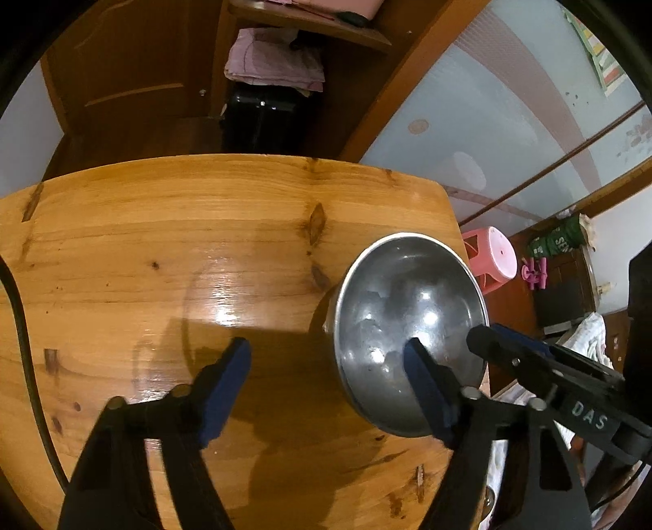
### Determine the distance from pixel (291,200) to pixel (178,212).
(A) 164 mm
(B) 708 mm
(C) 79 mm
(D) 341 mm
C

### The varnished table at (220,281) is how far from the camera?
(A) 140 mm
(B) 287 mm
A

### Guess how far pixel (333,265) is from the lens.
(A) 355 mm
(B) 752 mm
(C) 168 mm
C

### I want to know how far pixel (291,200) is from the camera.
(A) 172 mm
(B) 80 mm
A

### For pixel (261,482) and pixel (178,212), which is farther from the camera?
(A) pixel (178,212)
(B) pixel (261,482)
A

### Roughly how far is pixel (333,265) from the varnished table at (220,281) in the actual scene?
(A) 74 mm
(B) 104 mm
A

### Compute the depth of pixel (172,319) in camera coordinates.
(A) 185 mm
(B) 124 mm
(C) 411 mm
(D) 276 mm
B

